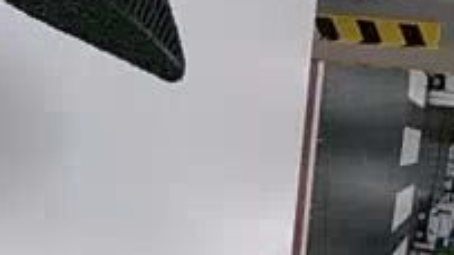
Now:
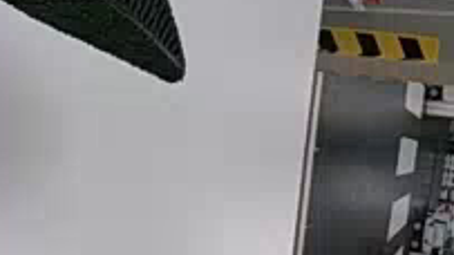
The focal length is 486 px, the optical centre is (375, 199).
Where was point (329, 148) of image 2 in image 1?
[331, 139]
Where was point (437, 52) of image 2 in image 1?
[438, 38]
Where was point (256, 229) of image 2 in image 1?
[249, 209]
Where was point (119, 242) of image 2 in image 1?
[103, 215]
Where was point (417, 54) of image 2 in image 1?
[418, 41]
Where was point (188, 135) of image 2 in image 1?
[175, 108]
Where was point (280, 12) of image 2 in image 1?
out of view
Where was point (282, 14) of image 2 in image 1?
out of view
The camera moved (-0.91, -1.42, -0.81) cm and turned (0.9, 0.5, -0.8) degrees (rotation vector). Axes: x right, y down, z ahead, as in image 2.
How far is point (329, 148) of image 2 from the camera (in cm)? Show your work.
Same point in image 1: (331, 139)
Lens distortion: small
Corrected for the turn = (331, 139) rotated by (-0.9, -0.5, 0.8) degrees = (328, 146)
Shift in y = 146 - 148 = -2 px, too small to triangulate
Depth ≈ 356.3 cm
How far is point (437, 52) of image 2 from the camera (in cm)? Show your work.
Same point in image 1: (438, 38)
Lens distortion: small
Corrected for the turn = (438, 38) rotated by (-0.9, -0.5, 0.8) degrees = (436, 47)
Shift in y = 47 - 52 = -5 px, too small to triangulate
Depth ≈ 201.0 cm
